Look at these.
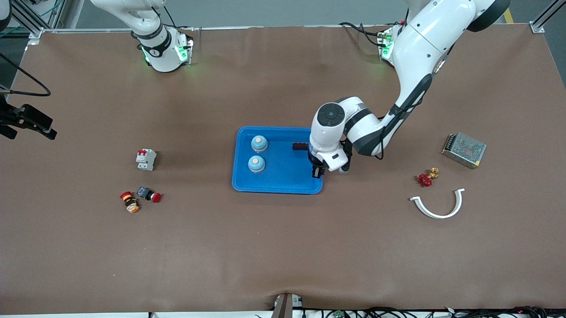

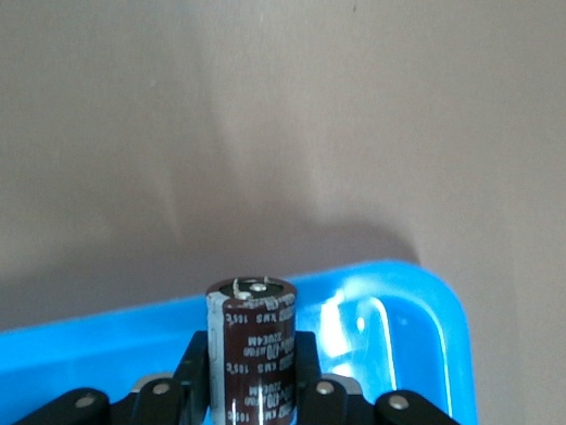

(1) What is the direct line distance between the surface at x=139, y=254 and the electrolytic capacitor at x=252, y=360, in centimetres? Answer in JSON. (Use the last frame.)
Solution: {"result_cm": 8.1}
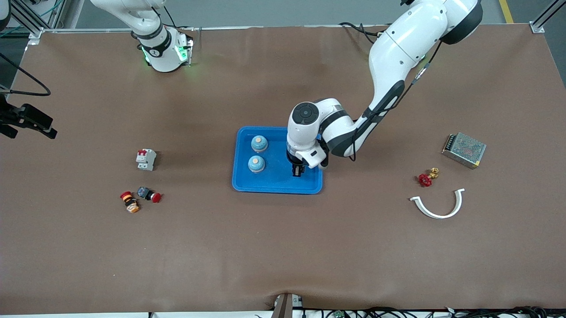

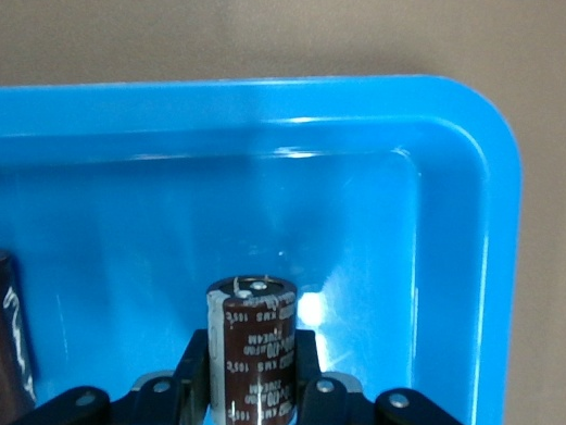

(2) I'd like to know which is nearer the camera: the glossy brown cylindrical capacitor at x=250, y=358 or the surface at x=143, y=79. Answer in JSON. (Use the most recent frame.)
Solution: {"result": "glossy brown cylindrical capacitor at x=250, y=358"}
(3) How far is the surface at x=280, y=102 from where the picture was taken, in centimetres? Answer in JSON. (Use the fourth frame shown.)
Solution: {"result_cm": 12.7}
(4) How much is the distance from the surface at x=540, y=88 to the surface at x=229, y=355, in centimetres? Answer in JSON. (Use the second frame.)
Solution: {"result_cm": 17.7}
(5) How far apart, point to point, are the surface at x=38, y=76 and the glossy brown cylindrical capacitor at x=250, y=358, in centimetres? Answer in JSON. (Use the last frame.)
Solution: {"result_cm": 12.1}
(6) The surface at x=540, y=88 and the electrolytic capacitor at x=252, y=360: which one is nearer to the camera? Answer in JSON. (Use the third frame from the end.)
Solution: {"result": "electrolytic capacitor at x=252, y=360"}
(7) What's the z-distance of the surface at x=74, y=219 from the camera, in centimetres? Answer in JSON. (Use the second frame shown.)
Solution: {"result_cm": 17.8}
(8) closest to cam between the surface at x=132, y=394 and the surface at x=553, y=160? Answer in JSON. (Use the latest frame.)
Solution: {"result": "surface at x=132, y=394"}
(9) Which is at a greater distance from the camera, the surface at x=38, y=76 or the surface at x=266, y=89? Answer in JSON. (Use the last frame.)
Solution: {"result": "surface at x=38, y=76"}
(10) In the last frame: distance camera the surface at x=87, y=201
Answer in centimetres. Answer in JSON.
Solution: {"result_cm": 15.5}
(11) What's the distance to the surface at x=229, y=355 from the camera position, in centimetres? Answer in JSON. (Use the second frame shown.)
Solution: {"result_cm": 12.9}
